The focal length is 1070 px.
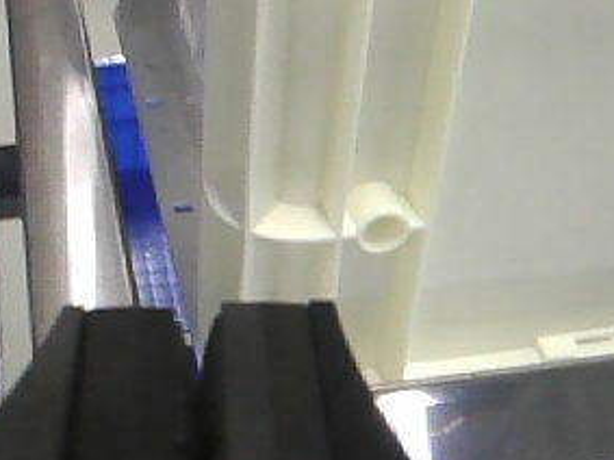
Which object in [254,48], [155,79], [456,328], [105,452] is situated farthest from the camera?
[155,79]

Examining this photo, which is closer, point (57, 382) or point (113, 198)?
point (57, 382)

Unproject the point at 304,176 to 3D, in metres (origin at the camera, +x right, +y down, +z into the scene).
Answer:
(-0.001, -0.016, 0.318)

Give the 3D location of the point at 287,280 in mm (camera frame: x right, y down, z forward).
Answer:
(-6, 16, 337)

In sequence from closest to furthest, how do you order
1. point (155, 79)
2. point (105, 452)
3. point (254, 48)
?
point (105, 452), point (254, 48), point (155, 79)

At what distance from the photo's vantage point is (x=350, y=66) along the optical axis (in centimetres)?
29.1

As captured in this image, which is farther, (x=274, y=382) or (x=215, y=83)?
(x=215, y=83)

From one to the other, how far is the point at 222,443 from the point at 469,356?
309mm

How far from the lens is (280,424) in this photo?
9.6 cm

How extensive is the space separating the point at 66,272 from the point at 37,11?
0.648 ft

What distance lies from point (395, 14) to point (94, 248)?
6.70 inches

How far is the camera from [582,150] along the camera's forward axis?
34.1cm

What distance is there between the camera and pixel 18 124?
0.47 meters

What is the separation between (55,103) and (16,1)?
101 mm

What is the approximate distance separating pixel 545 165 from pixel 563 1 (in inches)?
2.39

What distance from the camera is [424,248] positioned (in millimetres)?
336

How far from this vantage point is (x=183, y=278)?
0.41 m

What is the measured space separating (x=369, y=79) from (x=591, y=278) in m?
0.13

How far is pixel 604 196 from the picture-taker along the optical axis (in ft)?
1.17

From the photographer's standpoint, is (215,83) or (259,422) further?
(215,83)

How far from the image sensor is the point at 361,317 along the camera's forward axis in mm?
356

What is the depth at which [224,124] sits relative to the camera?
12.41 inches

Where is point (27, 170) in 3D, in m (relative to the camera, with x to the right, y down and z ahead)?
(-0.116, -0.024, 0.440)
